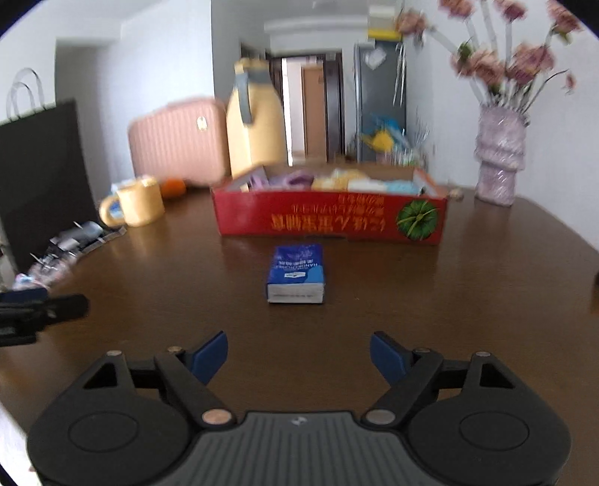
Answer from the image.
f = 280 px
Prompt: Can you estimate how wide the blue tissue pack actually is (centimetres)? Return JSON.
Response: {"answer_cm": 5.3}

Prompt: Checking: how far is the blue tissue pack from my camera right now (centimetres)? Return JSON.
Response: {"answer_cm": 26.8}

Prompt: How far is the red cardboard box from me, looking through this camera (centimetres)? Return JSON.
Response: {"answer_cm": 36.5}

